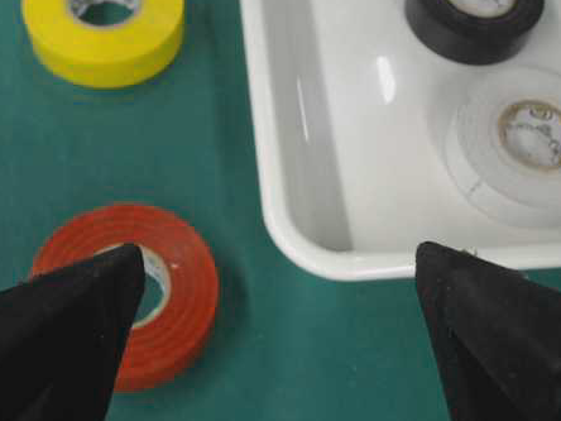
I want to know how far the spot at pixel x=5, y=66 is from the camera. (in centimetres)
39.0
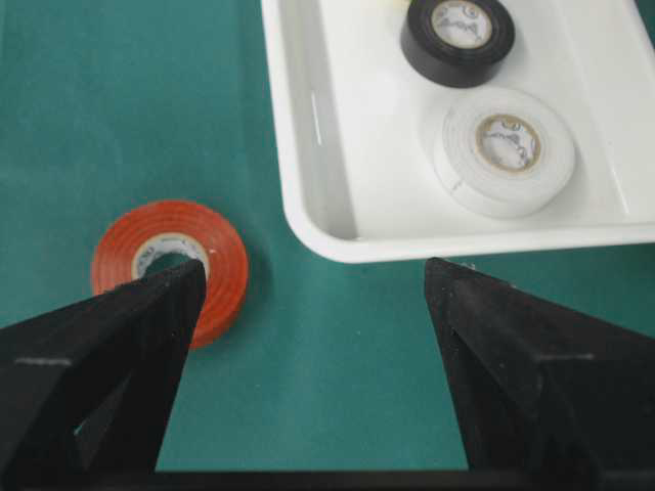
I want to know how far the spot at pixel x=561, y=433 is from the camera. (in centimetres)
8.3
